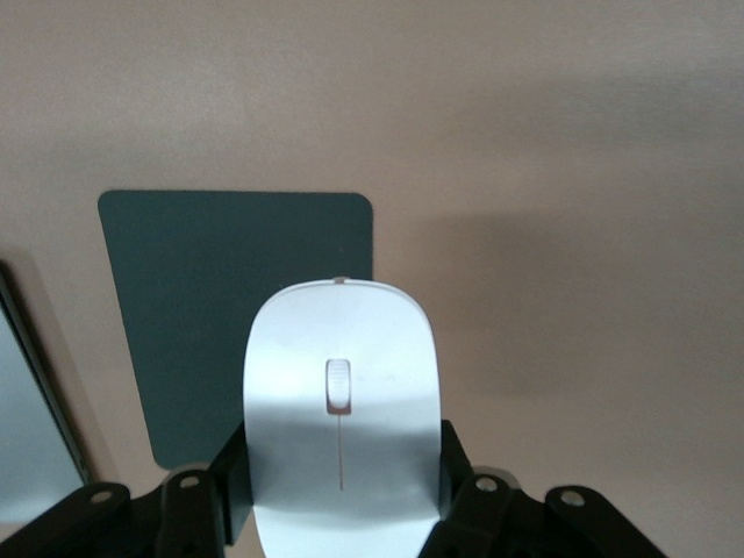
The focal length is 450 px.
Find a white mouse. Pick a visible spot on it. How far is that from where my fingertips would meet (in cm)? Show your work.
Where the fingertips would meet: at (347, 454), depth ≈ 16.4 cm
White mouse: at (342, 384), depth ≈ 12.6 cm
Forward = object depth − fingertip depth = 12.6 − 16.4 = -3.8 cm
Right of the fingertips ≈ 0.1 cm
Down from the fingertips ≈ -3.4 cm
Total distance = √(forward² + right² + down²) = √((-3.8)² + 0.1² + (-3.4)²) = 5.1 cm
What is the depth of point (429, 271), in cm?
26.1
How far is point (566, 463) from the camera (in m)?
0.30
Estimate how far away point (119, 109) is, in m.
0.24
